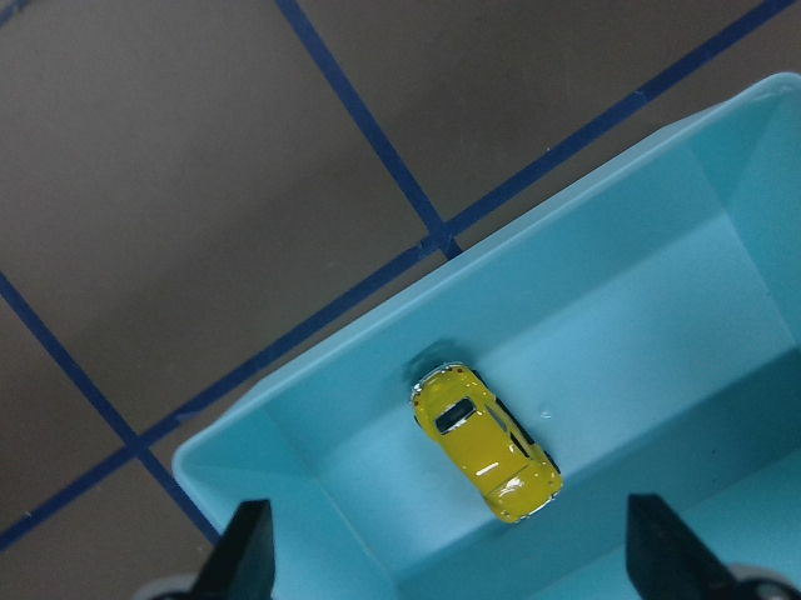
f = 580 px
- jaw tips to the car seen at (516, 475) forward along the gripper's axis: 0.18 m
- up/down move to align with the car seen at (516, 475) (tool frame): down by 0.06 m
